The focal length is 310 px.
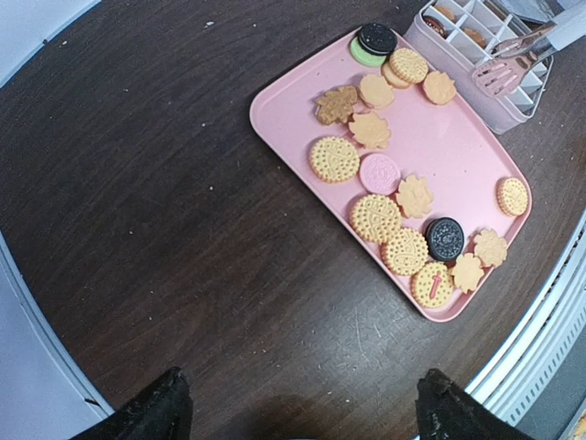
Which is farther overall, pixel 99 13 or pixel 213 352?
pixel 99 13

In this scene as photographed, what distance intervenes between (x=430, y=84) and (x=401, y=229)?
17.4 cm

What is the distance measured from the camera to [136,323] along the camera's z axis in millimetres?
265

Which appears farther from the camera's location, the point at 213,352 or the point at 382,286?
the point at 382,286

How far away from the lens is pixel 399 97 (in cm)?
31.5

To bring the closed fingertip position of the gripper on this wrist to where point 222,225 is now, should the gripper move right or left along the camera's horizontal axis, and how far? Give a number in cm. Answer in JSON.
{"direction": "left", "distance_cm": 7.5}

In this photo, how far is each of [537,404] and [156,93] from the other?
2.071 ft

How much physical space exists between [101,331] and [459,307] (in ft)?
1.223

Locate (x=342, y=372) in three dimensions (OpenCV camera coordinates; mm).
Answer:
(41, 141, 282)

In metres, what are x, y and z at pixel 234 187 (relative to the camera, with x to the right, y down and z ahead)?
(-0.063, -0.040, 0.289)

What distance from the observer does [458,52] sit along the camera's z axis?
27.3 cm

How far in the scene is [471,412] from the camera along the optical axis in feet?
0.204

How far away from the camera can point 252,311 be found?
27.9cm

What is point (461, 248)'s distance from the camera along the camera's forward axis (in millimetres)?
290

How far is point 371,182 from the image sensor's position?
0.966 ft

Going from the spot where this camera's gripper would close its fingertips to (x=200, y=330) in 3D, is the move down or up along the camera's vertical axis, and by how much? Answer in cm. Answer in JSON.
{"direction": "down", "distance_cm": 4.2}

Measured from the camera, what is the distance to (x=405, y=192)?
0.289m

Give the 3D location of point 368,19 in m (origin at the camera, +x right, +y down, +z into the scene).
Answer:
(0.087, -0.269, 0.328)

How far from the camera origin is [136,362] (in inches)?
10.24

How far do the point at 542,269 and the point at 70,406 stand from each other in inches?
23.28

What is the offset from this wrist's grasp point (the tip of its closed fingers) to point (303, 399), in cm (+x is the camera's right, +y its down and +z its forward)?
(0.1, 11.5, 18.2)

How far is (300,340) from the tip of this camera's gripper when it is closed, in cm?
19.5

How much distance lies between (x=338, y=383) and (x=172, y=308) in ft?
0.584

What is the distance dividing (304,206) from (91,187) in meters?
0.227
